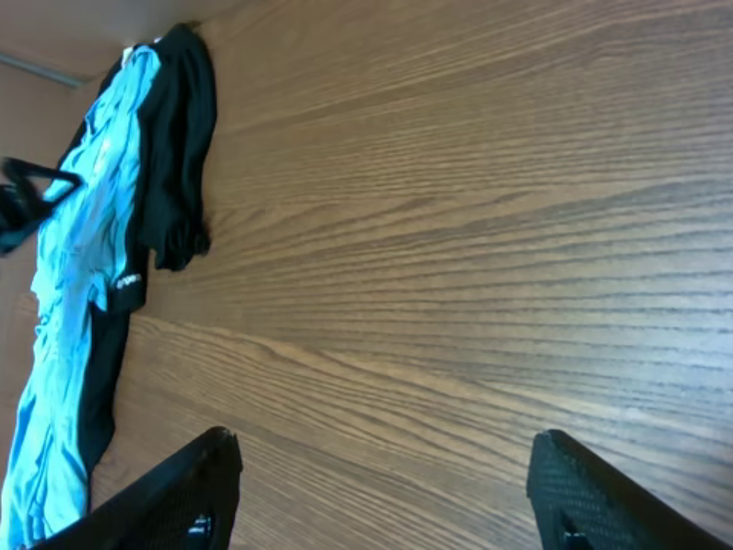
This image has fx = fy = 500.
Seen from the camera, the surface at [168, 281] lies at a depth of 56.1 centimeters.
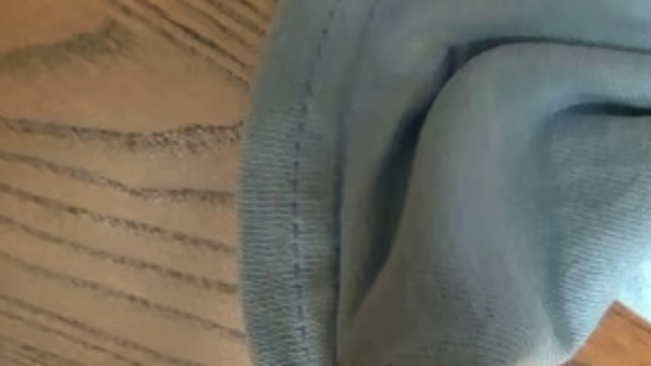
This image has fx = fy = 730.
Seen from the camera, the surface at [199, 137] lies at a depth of 13.5 centimeters.
